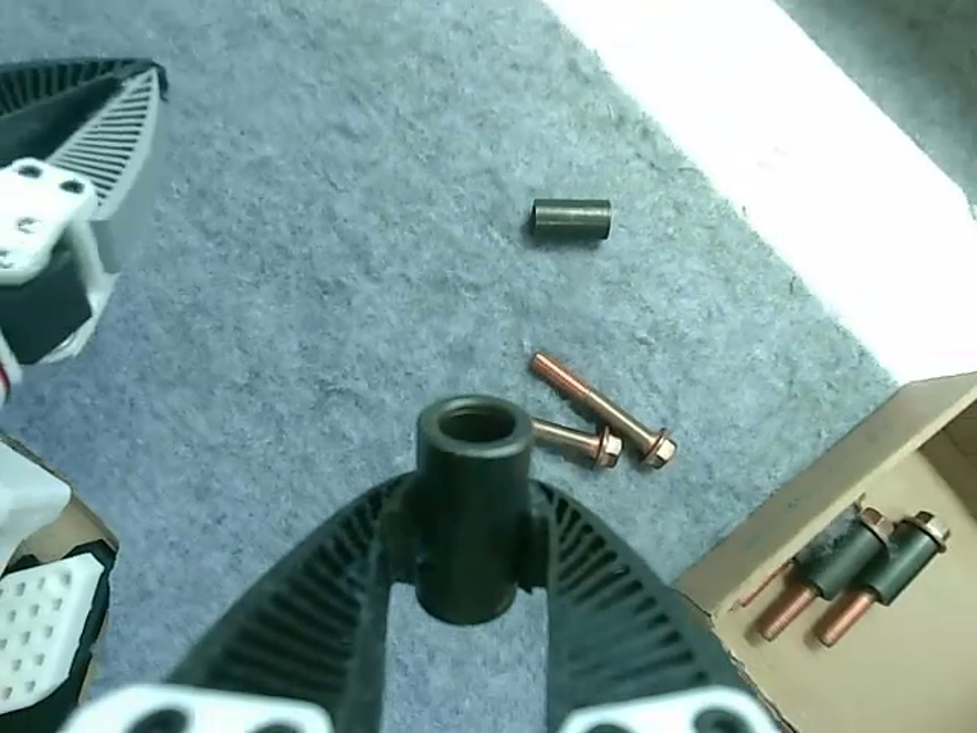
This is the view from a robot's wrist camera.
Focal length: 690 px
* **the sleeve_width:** 19mm.
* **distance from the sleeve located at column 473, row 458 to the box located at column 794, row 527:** 212mm.
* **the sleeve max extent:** 37mm.
